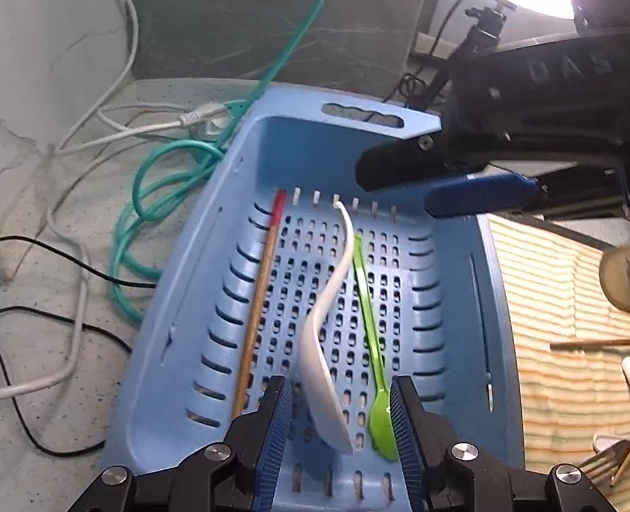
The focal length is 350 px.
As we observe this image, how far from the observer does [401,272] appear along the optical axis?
27.2cm

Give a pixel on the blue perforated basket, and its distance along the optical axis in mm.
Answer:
(468, 314), 200 mm

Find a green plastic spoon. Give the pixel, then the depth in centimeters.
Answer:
(373, 354), 22.4 centimeters

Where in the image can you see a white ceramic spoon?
(315, 374)

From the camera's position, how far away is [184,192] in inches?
12.24

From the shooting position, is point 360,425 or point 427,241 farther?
point 427,241

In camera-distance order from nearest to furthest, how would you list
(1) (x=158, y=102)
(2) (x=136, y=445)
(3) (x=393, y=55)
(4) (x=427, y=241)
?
(2) (x=136, y=445) < (4) (x=427, y=241) < (3) (x=393, y=55) < (1) (x=158, y=102)

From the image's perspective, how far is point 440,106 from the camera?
1.147 ft

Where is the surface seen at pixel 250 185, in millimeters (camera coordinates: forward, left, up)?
(278, 52, 57)

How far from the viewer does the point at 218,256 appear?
217 mm

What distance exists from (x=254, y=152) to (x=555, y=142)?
0.757 feet

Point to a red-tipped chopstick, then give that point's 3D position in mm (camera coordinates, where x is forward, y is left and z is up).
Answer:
(258, 304), at (236, 38, -32)

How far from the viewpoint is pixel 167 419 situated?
0.150 m

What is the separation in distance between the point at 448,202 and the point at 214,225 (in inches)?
5.20

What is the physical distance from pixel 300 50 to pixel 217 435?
0.399 metres

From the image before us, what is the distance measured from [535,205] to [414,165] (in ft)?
0.242

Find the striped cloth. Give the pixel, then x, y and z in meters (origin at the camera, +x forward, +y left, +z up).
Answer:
(553, 326), at (0.225, -0.185, -0.051)

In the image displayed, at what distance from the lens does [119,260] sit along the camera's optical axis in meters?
0.256

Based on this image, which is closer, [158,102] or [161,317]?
[161,317]

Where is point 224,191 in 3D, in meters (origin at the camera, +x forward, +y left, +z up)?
(0.214, 0.057, 0.041)

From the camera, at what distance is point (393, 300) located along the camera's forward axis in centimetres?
25.5

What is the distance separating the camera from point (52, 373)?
0.196m
